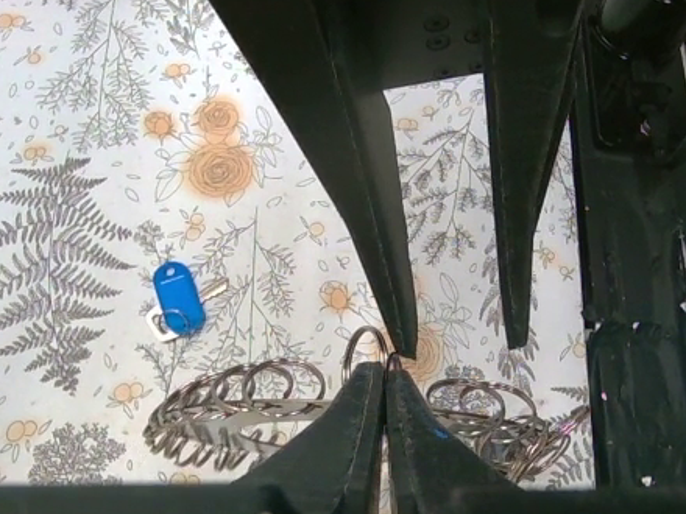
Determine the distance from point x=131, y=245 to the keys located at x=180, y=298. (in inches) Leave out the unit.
2.0
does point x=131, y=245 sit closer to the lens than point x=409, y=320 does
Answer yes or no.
no
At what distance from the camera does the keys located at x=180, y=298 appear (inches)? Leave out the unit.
14.5
